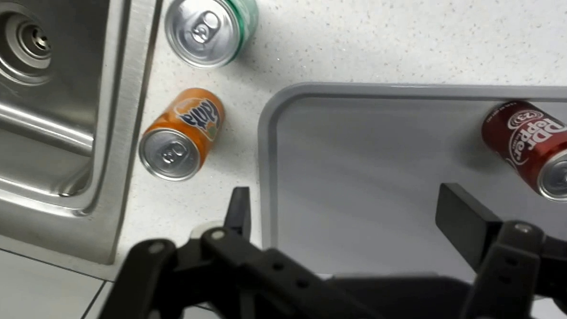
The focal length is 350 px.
**dist the point at 169,111 to the point at 5,307 (mm)? Return JSON.**
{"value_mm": 387}

**dist the tray at 351,173 to the point at 159,180 (mm)? Return JSON.**
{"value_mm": 240}

**dist the point at 309,170 to the point at 232,182 (mm)? Return JSON.**
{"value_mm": 99}

**dist the point at 433,56 to the point at 257,14 (mm)? Return JSON.**
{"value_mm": 177}

**Tell me how far into the scene the tray at 351,173 sits, measured from the camera. I need it in mm. Return JSON.**
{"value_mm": 416}

**please estimate depth for the point at 5,307
I need it in mm. Return JSON.**
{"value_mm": 458}

**So how far away from us is the point at 309,170 in this picture (mm)? Return JSON.**
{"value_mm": 418}

